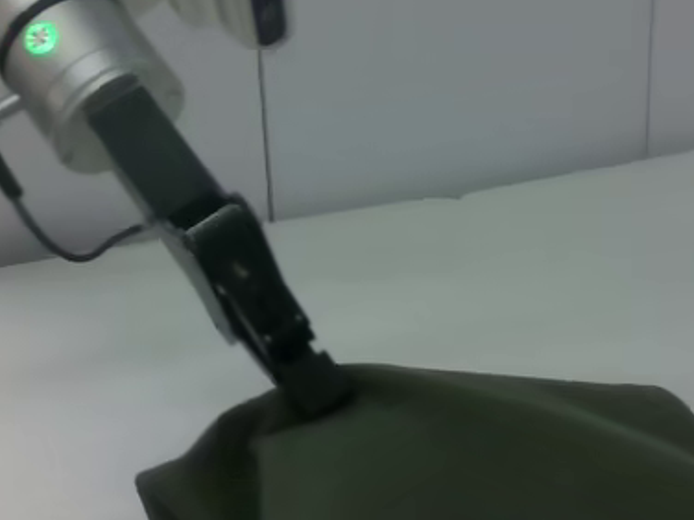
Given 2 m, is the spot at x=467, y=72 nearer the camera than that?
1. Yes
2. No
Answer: 1.
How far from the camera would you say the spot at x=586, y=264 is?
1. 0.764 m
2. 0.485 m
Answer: 1.
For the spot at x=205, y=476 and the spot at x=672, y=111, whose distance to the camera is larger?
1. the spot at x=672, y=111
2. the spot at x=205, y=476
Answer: 1.
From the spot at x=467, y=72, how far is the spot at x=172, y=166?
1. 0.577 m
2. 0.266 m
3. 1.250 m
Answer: 1.
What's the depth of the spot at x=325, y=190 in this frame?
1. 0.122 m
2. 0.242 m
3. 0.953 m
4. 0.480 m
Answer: 3.
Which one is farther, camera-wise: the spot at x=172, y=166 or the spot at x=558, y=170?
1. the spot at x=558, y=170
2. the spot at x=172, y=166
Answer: 1.
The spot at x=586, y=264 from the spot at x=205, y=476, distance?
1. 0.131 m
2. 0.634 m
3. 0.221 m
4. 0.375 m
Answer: 4.
